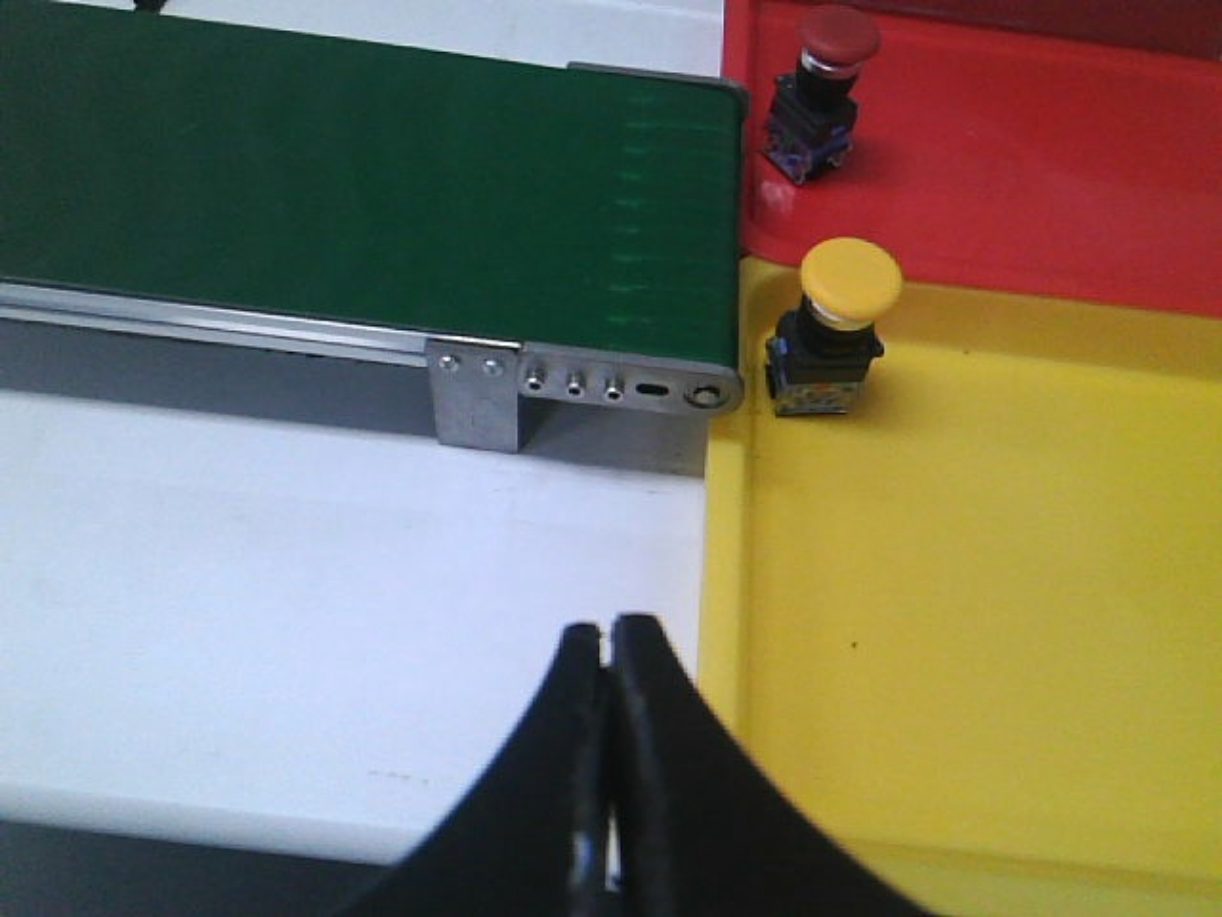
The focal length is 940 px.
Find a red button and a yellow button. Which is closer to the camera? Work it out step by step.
Red button: at (837, 33), depth ≈ 42.4 cm
Yellow button: at (850, 277), depth ≈ 34.5 cm
Depths: 34.5 < 42.4
Closer to the camera: yellow button
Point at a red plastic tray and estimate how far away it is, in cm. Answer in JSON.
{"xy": [1024, 163], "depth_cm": 49.7}
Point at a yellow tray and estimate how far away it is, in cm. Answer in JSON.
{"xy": [961, 635], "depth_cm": 35.4}
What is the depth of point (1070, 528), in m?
0.382
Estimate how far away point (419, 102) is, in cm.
38.8
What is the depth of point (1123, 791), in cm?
32.7
